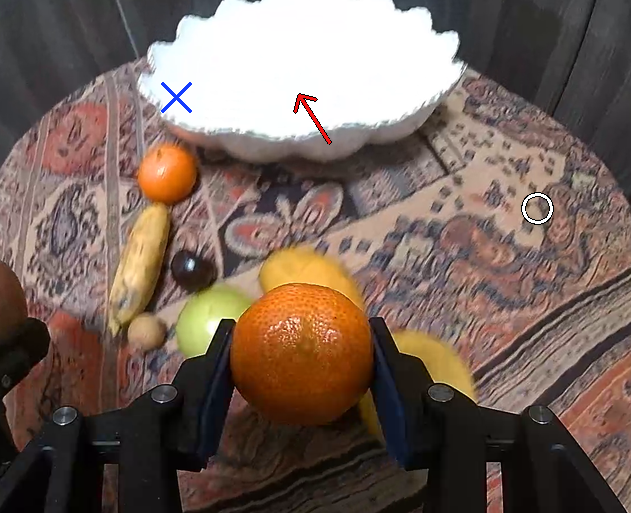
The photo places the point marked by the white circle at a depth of 235 millimeters.
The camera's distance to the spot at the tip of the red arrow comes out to 307 millimeters.
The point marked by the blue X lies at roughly 268 millimeters from the camera.
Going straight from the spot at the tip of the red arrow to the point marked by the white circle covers 236 millimeters.
